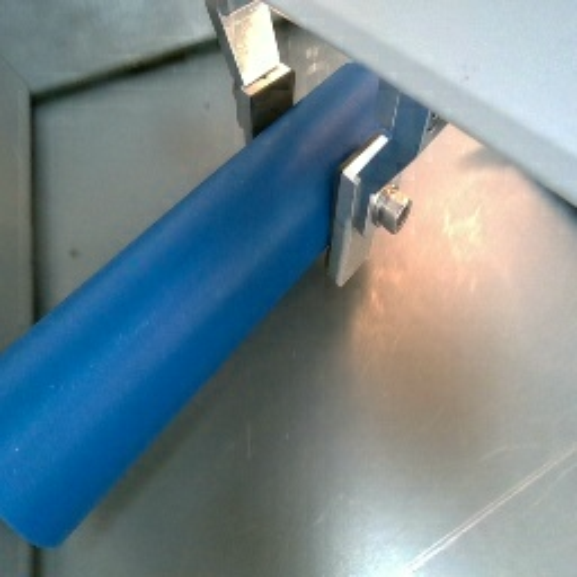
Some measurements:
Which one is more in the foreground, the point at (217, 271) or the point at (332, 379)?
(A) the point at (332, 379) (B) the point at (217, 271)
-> B
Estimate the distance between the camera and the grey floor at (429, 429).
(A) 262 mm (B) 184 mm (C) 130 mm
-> C
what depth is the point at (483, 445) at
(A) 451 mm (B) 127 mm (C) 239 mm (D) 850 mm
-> B
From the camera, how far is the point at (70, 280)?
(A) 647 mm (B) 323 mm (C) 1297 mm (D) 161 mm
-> D
